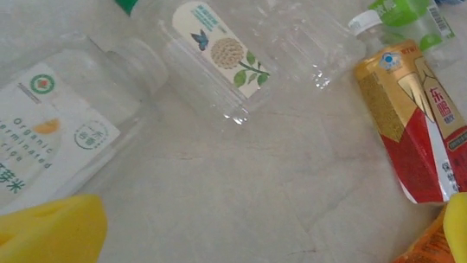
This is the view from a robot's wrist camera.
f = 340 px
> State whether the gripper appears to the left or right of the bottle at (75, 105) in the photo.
Right
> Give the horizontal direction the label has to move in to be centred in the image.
Right
